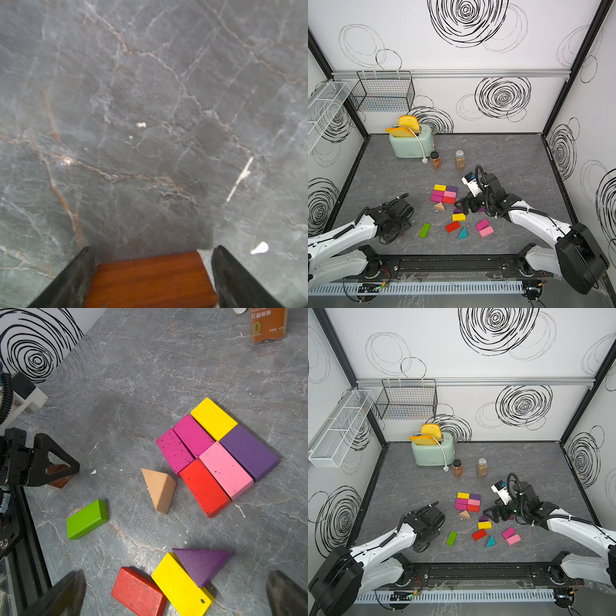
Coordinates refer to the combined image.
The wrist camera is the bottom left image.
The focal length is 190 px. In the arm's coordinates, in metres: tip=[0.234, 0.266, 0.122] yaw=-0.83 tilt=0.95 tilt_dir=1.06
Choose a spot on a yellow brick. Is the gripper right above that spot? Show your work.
Yellow brick: pixel (181, 592)
Where the gripper would land: (217, 573)
Offset right in the image ~ -0.038 m
Offset up in the image ~ -0.016 m
Image right, in the arm's axes = (cos(yaw), sin(yaw)) = (cos(-0.83), sin(-0.83)) = (0.675, -0.738)
Image up, in the arm's axes = (-sin(yaw), cos(yaw)) = (0.738, 0.675)
Move = offset right * image right + offset up * image up = -0.038 * (0.675, -0.738) + (-0.016) * (0.738, 0.675) = (-0.037, 0.017) m
Goal = tip + move = (0.234, 0.266) + (-0.037, 0.017) = (0.197, 0.283) m
Distance to move = sqrt((-0.037)**2 + 0.017**2) = 0.041 m
Lined up (within 0.02 m)? 0.041 >= 0.02, so no
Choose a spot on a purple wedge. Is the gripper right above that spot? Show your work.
Purple wedge: pixel (200, 564)
Where the gripper would land: (217, 573)
Offset right in the image ~ -0.014 m
Offset up in the image ~ 0.007 m
Image right, in the arm's axes = (cos(yaw), sin(yaw)) = (cos(-0.83), sin(-0.83)) = (0.675, -0.738)
Image up, in the arm's axes = (-sin(yaw), cos(yaw)) = (0.738, 0.675)
Move = offset right * image right + offset up * image up = -0.014 * (0.675, -0.738) + 0.007 * (0.738, 0.675) = (-0.004, 0.015) m
Goal = tip + move = (0.234, 0.266) + (-0.004, 0.015) = (0.230, 0.281) m
Distance to move = sqrt((-0.004)**2 + 0.015**2) = 0.016 m
Lined up (within 0.02 m)? 0.016 < 0.02, so yes
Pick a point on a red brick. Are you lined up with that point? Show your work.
Red brick: pixel (139, 595)
Where the gripper would land: (217, 573)
Offset right in the image ~ -0.086 m
Offset up in the image ~ -0.022 m
Image right, in the arm's axes = (cos(yaw), sin(yaw)) = (cos(-0.83), sin(-0.83)) = (0.675, -0.738)
Image up, in the arm's axes = (-sin(yaw), cos(yaw)) = (0.738, 0.675)
Move = offset right * image right + offset up * image up = -0.086 * (0.675, -0.738) + (-0.022) * (0.738, 0.675) = (-0.074, 0.049) m
Goal = tip + move = (0.234, 0.266) + (-0.074, 0.049) = (0.160, 0.315) m
Distance to move = sqrt((-0.074)**2 + 0.049**2) = 0.089 m
Lined up (within 0.02 m)? 0.089 >= 0.02, so no
